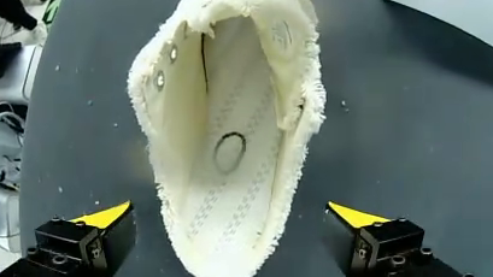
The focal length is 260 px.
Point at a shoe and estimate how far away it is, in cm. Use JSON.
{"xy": [230, 111], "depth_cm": 19.9}
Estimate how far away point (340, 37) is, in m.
0.23
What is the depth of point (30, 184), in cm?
19.2
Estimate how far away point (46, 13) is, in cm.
106.8
